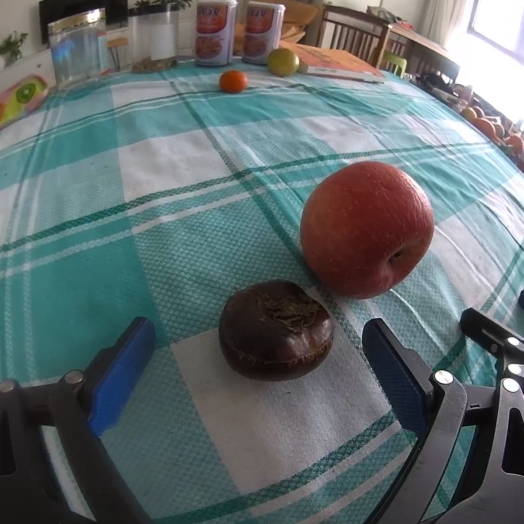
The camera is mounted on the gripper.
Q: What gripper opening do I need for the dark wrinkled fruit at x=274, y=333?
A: That'd be about 4.6 centimetres.
